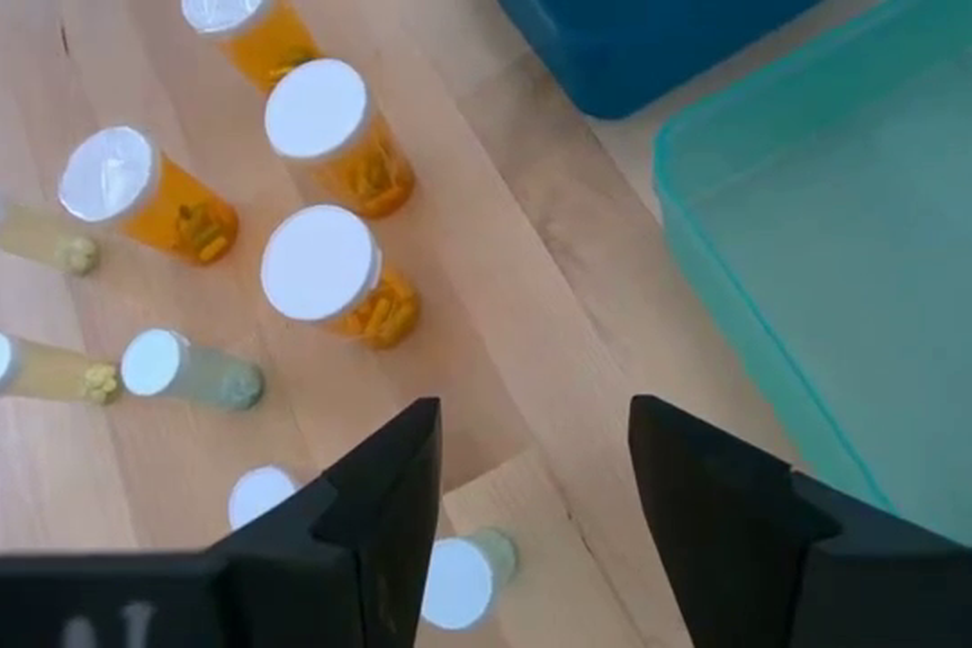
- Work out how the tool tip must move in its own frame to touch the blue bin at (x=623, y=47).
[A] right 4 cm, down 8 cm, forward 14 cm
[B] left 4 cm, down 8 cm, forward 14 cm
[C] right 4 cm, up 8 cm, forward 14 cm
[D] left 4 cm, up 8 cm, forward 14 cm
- C
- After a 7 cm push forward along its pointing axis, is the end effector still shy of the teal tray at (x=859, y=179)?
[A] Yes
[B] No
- A
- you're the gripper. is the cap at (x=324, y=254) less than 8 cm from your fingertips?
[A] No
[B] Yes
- A
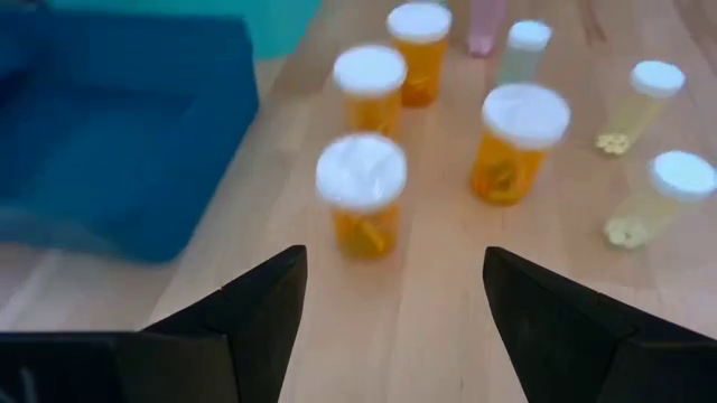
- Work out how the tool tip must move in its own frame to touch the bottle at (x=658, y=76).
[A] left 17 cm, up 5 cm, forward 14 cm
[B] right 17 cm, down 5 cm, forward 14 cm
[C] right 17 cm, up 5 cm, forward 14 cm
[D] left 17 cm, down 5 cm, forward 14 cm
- C
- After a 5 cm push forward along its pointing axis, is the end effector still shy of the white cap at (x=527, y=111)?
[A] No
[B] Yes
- B
